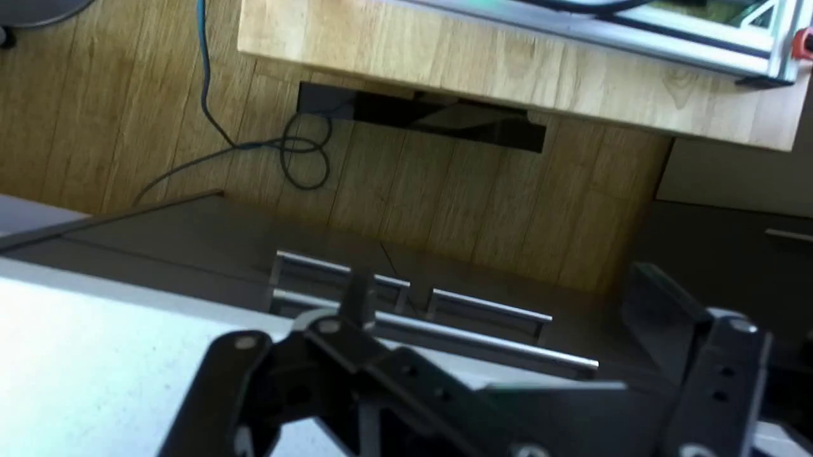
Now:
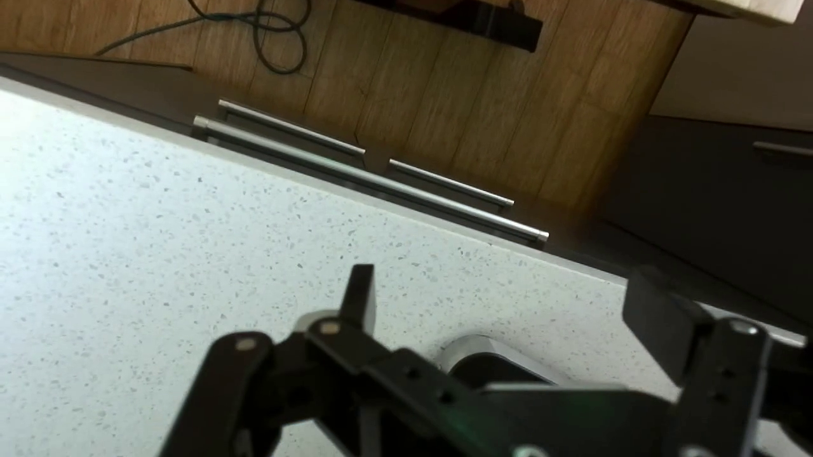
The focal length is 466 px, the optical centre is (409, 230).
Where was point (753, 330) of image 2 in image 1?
on the gripper
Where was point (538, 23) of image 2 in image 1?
[542, 128]
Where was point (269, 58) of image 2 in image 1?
[295, 176]
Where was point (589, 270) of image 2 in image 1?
hidden
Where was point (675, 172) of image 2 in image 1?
[693, 257]
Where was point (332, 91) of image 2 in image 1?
[354, 201]
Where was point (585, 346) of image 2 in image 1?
out of view
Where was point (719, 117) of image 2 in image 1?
[727, 204]
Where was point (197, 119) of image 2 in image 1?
[275, 292]
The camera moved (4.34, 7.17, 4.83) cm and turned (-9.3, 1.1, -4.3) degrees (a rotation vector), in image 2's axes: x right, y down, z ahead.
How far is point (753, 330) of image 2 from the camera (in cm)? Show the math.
Match in image 1: it moves with the camera, so can't triangulate
Estimated depth: about 11.4 cm
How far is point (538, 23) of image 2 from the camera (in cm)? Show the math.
Match in image 1: (542, 128)
Lens distortion: small
With the camera's turn undone = (542, 128) rotated by (9.3, -1.1, 4.3) degrees = (549, 57)
Shift in y = 57 - 23 = 34 px
Pixels from centre = 57 - 230 = -173 px
Depth = (focal length * move down - pixels from centre * move ahead) / shift = (466 * 7.17 - (-173) * 4.83) / 34 = (3341.22 - (-835.59)) / 34 = 4176.81 / 34 = 122.8 cm
